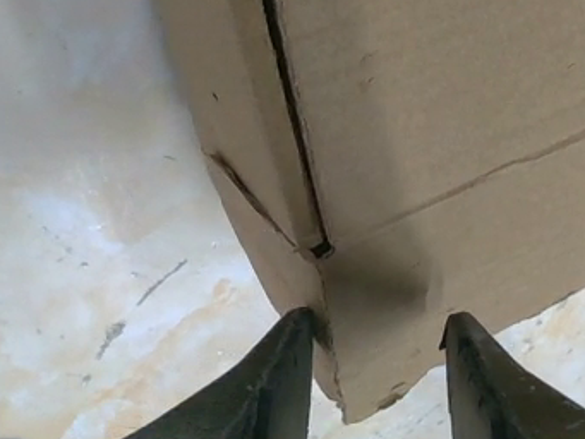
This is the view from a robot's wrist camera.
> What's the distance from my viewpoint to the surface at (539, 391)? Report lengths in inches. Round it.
4 in.
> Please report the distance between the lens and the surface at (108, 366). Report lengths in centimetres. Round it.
Looks like 21 cm.
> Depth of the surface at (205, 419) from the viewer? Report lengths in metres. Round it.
Around 0.09 m.
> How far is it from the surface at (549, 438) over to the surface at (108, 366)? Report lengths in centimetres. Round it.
Roughly 16 cm.
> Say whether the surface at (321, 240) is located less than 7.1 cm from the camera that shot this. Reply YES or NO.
NO.
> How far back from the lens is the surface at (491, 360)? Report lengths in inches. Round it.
Close to 4 in.
